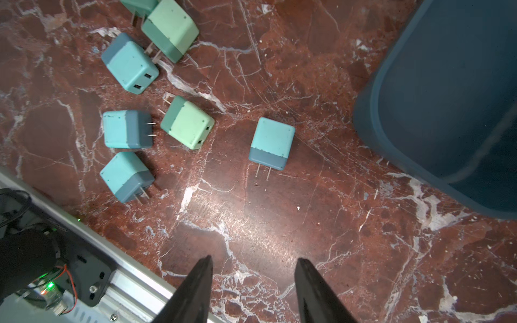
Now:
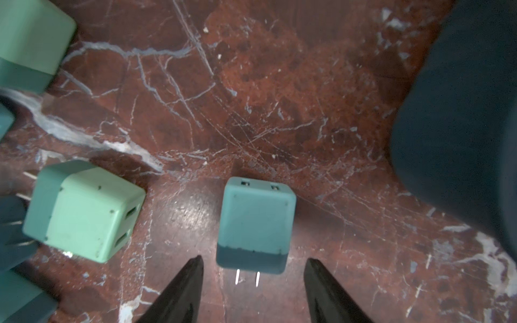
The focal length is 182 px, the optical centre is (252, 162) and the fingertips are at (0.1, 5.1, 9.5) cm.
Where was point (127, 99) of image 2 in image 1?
[214, 71]
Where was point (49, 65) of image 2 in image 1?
[184, 50]
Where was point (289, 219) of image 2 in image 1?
[290, 138]
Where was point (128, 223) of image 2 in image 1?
[205, 134]
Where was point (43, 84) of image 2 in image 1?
[177, 59]
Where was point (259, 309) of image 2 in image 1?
[265, 206]
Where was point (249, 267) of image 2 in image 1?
[265, 161]
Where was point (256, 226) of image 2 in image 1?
[272, 139]
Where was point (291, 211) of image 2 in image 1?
[291, 134]
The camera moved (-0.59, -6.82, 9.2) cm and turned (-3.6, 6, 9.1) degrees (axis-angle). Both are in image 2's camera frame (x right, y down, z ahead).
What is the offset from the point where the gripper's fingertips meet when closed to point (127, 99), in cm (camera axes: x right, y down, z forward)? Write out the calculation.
Match in image 1: (214, 71)
Lens distortion: small
Without the rotation = (214, 71) rotated by (3.6, -6, -9.1) degrees = (176, 62)
Disparity in x = 176 - 127 = 49 px
Pixels from centre = 176 - 252 = -76 px
Depth = (focal length × move right - pixels from centre × move ahead) / disparity = (182 × (-0.59) - (-76) × 9.2) / 49 = (-107.38 - (-699.2)) / 49 = 591.82 / 49 = 12.1 cm
Right of the camera ≈ -8.3 cm
Down from the camera ≈ -3.9 cm
Offset = (right, down, depth) - fingertips = (-8.3, -3.9, 12.1) - (0.1, 5.1, 9.5) = (-8.4, -9.0, 2.6) cm
Between the fingers? no
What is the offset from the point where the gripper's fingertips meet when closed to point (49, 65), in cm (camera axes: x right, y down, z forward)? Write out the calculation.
Match in image 1: (184, 50)
Lens distortion: small
Without the rotation = (184, 50) rotated by (3.6, -6, -9.1) degrees = (138, 42)
Disparity in x = 138 - 49 = 89 px
Pixels from centre = 138 - 252 = -114 px
Depth = (focal length × move right - pixels from centre × move ahead) / disparity = (182 × (-0.59) - (-114) × 9.2) / 89 = (-107.38 - (-1048.8)) / 89 = 941.42 / 89 = 10.6 cm
Right of the camera ≈ -11.9 cm
Down from the camera ≈ -5.3 cm
Offset = (right, down, depth) - fingertips = (-11.9, -5.3, 10.6) - (0.1, 5.1, 9.5) = (-12.0, -10.4, 1.1) cm
Between the fingers? no
